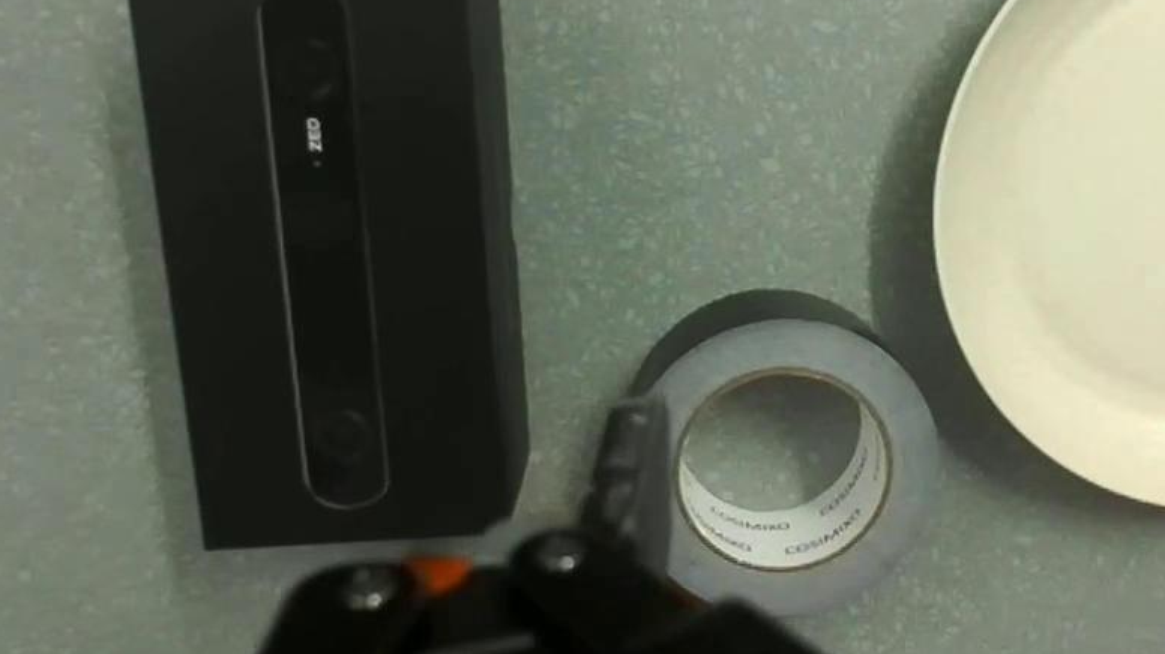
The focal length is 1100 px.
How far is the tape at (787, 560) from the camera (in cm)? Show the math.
Physical size ~ 12.4 cm
Opposite edges: (760, 290), (822, 607)
Size in pixels = sqrt((822 - 760)**2 + (607 - 290)**2) = 323 px
Distance = focal length * physical size / size in pixels = 1100 * 12.4 / 323 = 42.2 cm
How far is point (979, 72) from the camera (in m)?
0.411
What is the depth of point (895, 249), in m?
0.450
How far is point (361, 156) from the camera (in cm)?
34.9
